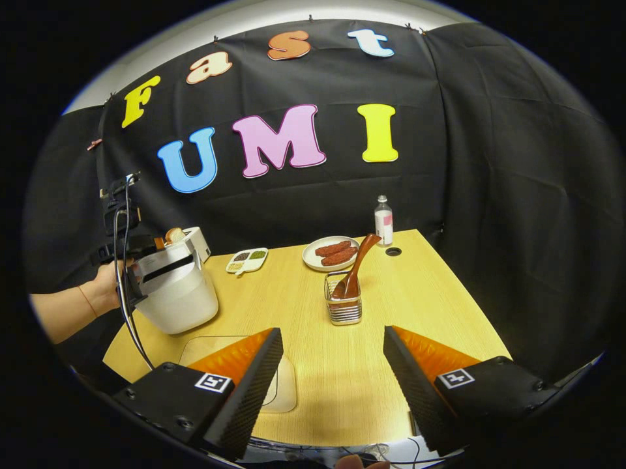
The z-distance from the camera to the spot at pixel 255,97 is 66.9 centimetres.
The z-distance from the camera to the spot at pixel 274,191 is 86.9 centimetres.
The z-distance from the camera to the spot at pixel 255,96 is 66.6 centimetres.
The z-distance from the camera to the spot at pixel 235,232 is 94.9 centimetres.
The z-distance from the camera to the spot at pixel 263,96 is 66.9 centimetres.
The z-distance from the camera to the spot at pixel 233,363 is 8.5 centimetres.
